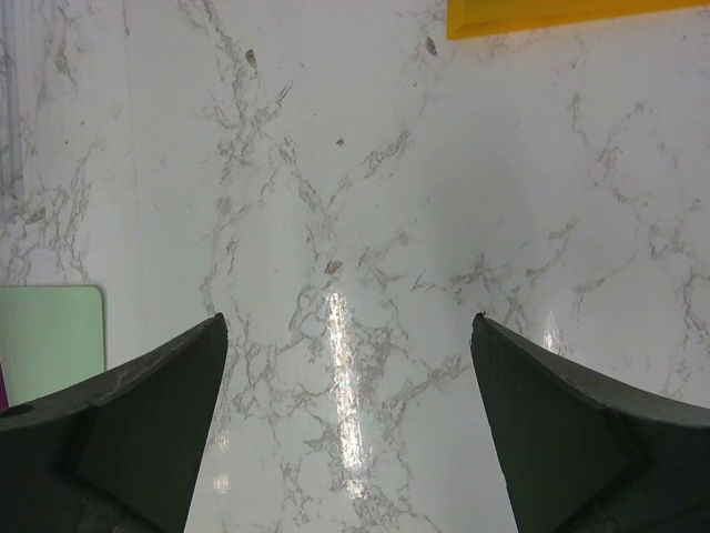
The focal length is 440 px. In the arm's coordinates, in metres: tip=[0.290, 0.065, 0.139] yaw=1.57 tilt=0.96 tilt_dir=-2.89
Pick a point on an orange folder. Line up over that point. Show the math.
Orange folder: at (472, 17)
Where the gripper would land: (416, 311)
Error right in the picture: about 0.038 m
Error up in the picture: about 0.172 m
Picture right, in the arm's axes = (cos(yaw), sin(yaw)) = (cos(1.57), sin(1.57)) = (0.001, 1.000)
Picture up, in the arm's axes = (-sin(yaw), cos(yaw)) = (-1.000, 0.001)
Move = error right * picture right + error up * picture up = 0.038 * (0.001, 1.000) + 0.172 * (-1.000, 0.001) = (-0.172, 0.038) m
New position = tip + move = (0.290, 0.065) + (-0.172, 0.038) = (0.118, 0.103) m
Length of the move = sqrt((-0.172)^2 + 0.038^2) = 0.176 m
Lined up already (within 0.02 m)? 0.176 >= 0.02, so no
